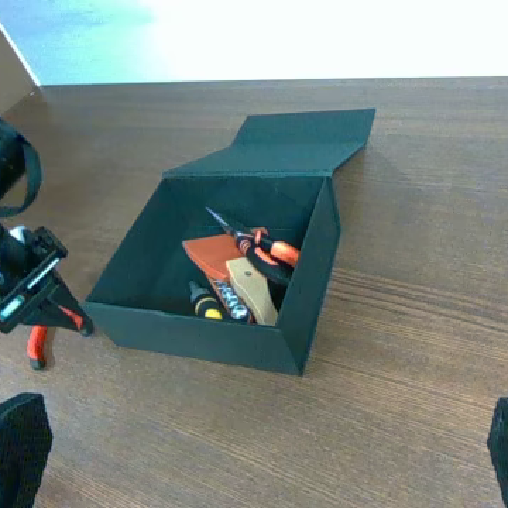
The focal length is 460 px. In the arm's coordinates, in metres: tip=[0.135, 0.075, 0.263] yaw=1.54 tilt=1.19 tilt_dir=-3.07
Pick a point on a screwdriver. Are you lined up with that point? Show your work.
Screwdriver: at (274, 270)
Spot straight below the gripper: below the picture
Offset right in the picture ≈ -0.059 m
Offset up in the picture ≈ 0.264 m
Picture right, in the arm's axes = (cos(yaw), sin(yaw)) = (cos(1.54), sin(1.54)) = (0.031, 1.000)
Picture up, in the arm's axes = (-sin(yaw), cos(yaw)) = (-1.000, 0.031)
Move = offset right · picture right + offset up · picture up = -0.059 · (0.031, 1.000) + 0.264 · (-1.000, 0.031) = (-0.266, -0.051) m
Target = tip + move = (0.135, 0.075) + (-0.266, -0.051) = (-0.131, 0.024) m
Length of the move = √((-0.266)² + (-0.051)²) = 0.271 m
Lined up (within 0.02 m)? 0.271 ≥ 0.02, so no
